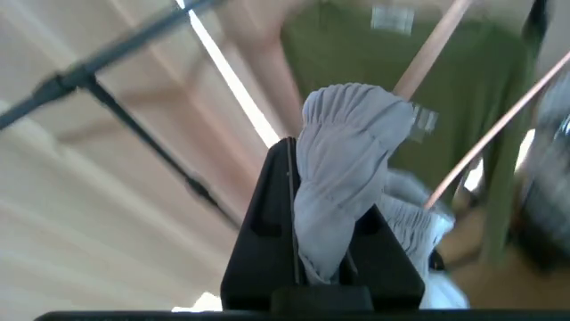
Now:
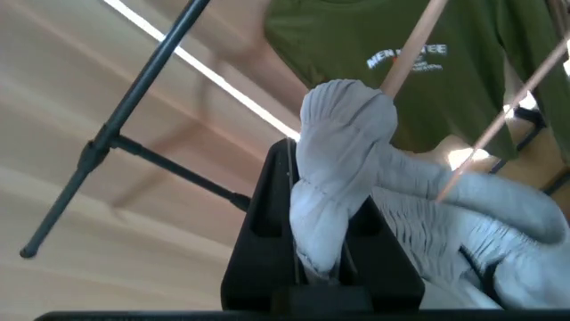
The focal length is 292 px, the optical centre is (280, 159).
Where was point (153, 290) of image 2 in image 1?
[69, 235]
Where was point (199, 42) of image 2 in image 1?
[216, 16]
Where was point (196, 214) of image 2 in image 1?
[144, 177]
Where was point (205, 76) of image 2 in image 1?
[205, 49]
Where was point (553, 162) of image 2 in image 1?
[474, 240]
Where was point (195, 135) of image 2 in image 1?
[173, 100]
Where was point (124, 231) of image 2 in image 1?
[59, 168]
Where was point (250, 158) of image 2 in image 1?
[219, 142]
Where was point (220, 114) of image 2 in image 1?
[206, 90]
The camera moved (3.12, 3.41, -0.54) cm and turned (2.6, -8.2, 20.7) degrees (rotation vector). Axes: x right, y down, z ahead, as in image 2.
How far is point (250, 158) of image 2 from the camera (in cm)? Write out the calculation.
Same point in image 1: (219, 142)
Lens distortion: small
Without the rotation = (219, 142) rotated by (-2.6, 8.2, -20.7) degrees = (261, 170)
Parallax in y = 170 - 158 = 12 px
Pixels from centre = 170 - 159 = 11 px
Depth = (focal length * move down - pixels from centre * move ahead) / parallax = (292 * 3.41 - 11 * (-0.54)) / 12 = (995.72 - (-5.94)) / 12 = 1001.66 / 12 = 83.5 cm
